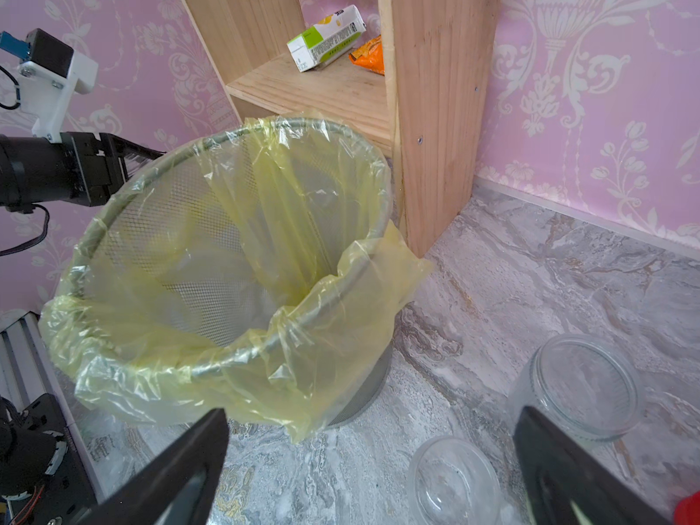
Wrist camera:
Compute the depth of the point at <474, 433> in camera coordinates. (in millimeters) That's 340 millimeters.
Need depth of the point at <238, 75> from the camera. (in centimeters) Somewhere near 53.3 centimeters.
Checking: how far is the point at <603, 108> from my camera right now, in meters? 0.393 meters, roughly.
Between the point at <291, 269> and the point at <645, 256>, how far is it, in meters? Looks like 0.525 meters.
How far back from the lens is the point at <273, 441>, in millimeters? Somewhere near 381 millimeters.
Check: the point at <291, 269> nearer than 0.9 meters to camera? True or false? True
